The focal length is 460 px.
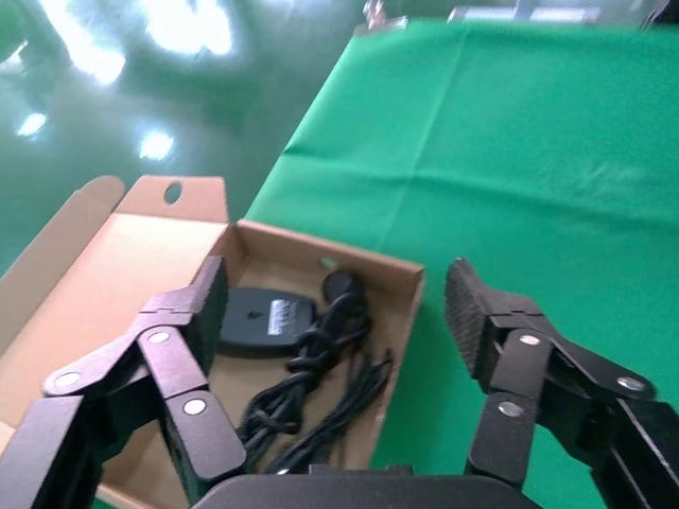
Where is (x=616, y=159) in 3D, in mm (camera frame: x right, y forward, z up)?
(268, 464, 92)

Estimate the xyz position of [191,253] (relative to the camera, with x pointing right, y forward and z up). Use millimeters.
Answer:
(-137, 418, 0)

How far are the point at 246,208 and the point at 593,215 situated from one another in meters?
0.334

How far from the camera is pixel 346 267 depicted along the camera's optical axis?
39.7cm

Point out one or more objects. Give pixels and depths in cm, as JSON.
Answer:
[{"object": "mouse", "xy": [262, 319], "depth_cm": 39.7}]

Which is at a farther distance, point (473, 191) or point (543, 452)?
point (473, 191)

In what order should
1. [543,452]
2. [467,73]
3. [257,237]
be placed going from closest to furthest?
[543,452] → [257,237] → [467,73]

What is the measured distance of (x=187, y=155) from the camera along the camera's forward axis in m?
0.553

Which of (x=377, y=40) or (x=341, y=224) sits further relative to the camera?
(x=377, y=40)

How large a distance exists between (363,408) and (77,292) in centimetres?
29.6

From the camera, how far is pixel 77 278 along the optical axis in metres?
0.441

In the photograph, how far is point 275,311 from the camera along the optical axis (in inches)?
15.77

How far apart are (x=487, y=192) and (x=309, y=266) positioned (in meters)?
0.190

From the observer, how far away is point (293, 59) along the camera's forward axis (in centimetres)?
64.4

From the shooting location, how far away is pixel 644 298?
383mm

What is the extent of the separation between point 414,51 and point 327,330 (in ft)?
1.342

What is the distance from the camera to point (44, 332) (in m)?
0.411

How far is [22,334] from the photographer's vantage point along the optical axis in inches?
16.28
